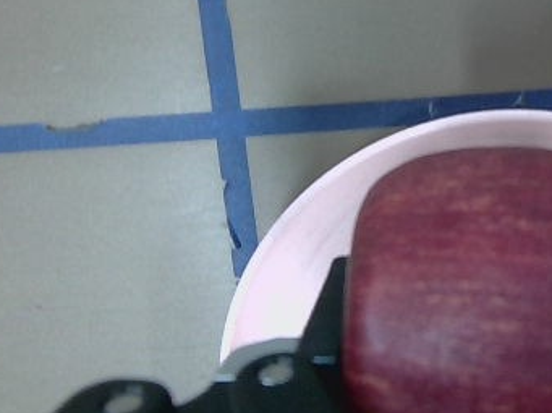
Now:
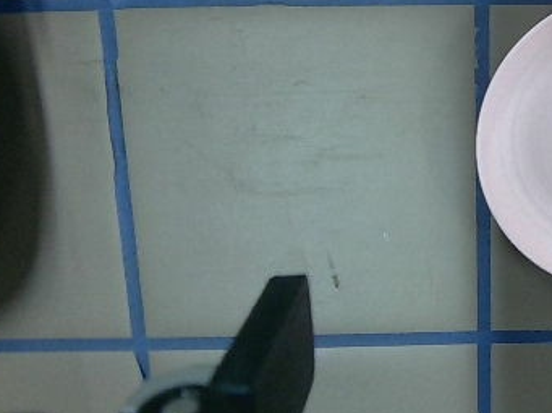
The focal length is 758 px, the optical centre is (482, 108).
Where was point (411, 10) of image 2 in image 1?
[103, 155]
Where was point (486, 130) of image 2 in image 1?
hidden
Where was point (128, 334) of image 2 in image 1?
out of view
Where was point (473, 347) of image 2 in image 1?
out of view
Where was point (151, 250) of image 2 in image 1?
out of view
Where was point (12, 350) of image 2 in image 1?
out of view
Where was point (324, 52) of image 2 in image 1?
out of view
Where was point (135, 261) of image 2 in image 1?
out of view
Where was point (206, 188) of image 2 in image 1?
out of view
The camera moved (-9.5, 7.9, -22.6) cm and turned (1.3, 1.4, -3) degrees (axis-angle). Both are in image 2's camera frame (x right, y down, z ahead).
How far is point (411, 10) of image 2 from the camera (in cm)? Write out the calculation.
Match in image 1: (103, 155)
Lens distortion: small
Corrected for the turn = (103, 155) rotated by (-1.3, -1.4, 3) degrees = (77, 152)
Disparity in x = 77 − 411 = -334 px
Pixels from centre = 77 − 482 = -405 px
Depth = (focal length × move right − pixels from centre × move ahead) / disparity = (758 × (-9.5) − (-405) × (-22.6)) / (-334) = (-7201 − 9153) / (-334) = -16354 / (-334) = 49.0 cm
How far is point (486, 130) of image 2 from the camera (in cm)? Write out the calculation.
Match in image 1: hidden, so can't triangulate
Depth ≈ 48.1 cm
